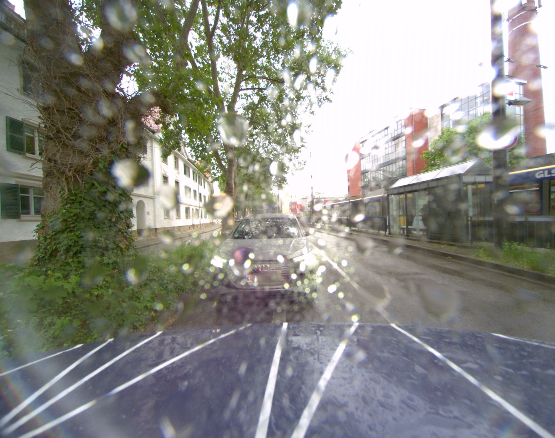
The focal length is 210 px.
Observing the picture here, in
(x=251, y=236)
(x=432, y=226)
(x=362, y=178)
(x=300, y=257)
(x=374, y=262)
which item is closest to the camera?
(x=300, y=257)

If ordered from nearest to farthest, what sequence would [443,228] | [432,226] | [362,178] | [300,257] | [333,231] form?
[300,257], [443,228], [432,226], [333,231], [362,178]

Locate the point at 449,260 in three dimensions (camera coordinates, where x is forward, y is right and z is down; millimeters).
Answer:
(6612, 5628, 1347)

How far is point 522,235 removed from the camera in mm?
5719

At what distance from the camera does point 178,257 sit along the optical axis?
6079 mm

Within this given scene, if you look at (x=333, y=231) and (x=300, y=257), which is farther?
(x=333, y=231)

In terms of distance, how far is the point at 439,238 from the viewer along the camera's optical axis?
27.4 ft

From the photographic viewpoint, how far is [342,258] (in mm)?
7756

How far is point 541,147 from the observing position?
26588 millimetres

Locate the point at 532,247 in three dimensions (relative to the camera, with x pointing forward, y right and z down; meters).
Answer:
(5.48, 7.03, 0.79)

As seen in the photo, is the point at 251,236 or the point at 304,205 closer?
the point at 251,236

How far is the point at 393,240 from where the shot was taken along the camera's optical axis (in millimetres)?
10649

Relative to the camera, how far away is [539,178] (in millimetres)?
7097

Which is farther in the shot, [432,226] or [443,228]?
[432,226]

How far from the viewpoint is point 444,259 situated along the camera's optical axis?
6.76 m

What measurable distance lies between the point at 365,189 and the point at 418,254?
3893 centimetres

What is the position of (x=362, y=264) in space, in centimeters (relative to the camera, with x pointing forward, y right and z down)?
(681, 283, 149)

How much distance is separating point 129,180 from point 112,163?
43cm

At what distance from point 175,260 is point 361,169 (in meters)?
45.8

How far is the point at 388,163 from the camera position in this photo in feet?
123

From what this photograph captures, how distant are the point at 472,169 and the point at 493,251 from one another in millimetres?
3069

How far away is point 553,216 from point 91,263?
14418 mm

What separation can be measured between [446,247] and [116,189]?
10201 millimetres
